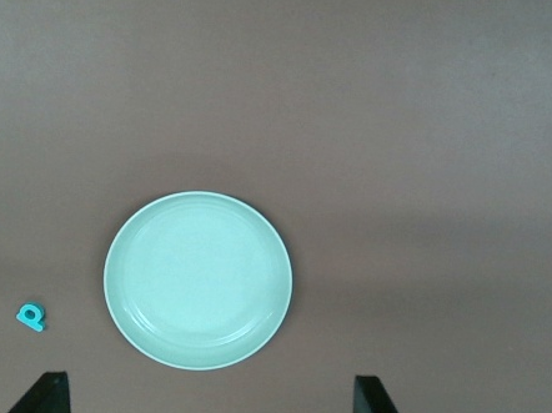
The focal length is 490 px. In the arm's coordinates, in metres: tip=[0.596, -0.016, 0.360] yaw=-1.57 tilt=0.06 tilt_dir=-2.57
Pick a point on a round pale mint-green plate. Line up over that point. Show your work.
Round pale mint-green plate: pixel (199, 270)
Where the gripper would land: (224, 212)
Offset right in the picture ≈ -0.029 m
Offset up in the picture ≈ -0.065 m
Picture right, in the arm's axes = (cos(yaw), sin(yaw)) = (cos(-1.57), sin(-1.57)) = (0.001, -1.000)
Picture up, in the arm's axes = (-sin(yaw), cos(yaw)) = (1.000, 0.001)
Move = offset right * picture right + offset up * picture up = -0.029 * (0.001, -1.000) + (-0.065) * (1.000, 0.001) = (-0.065, 0.029) m
New position = tip + move = (0.596, -0.016) + (-0.065, 0.029) = (0.531, 0.013) m
Distance to move = sqrt((-0.065)^2 + 0.029^2) = 0.071 m
Lined up to begin with (within 0.02 m)? 0.071 >= 0.02, so no
